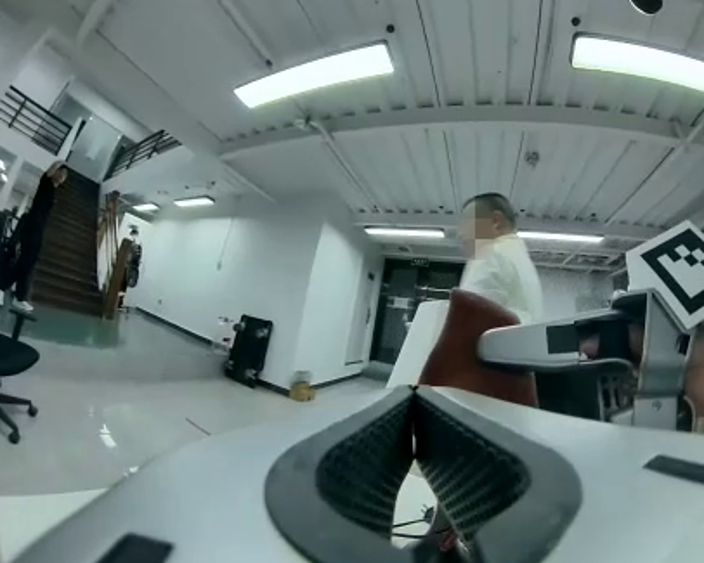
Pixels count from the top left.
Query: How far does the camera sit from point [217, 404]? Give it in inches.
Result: 99.2 in
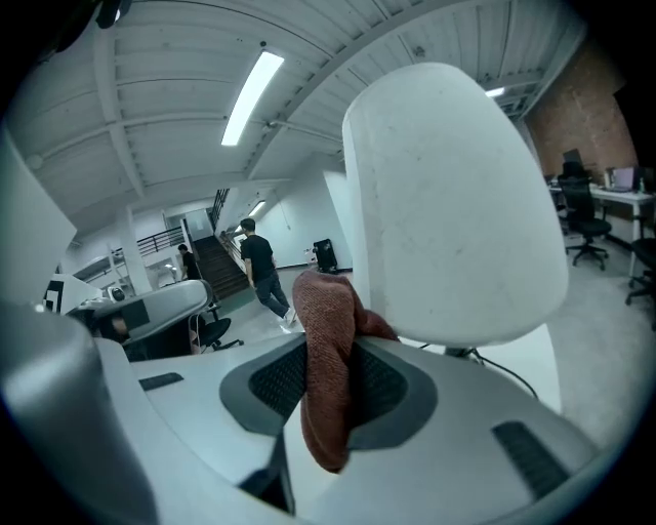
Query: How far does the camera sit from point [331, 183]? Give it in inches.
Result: 126.2 in
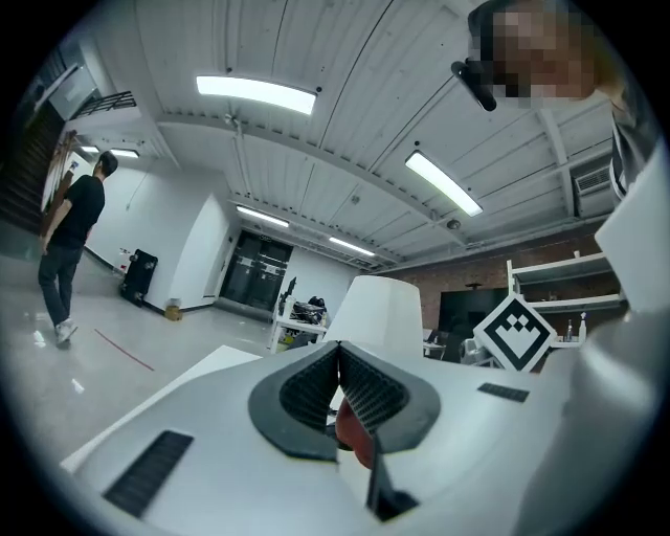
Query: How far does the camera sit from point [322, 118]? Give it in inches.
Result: 54.1 in
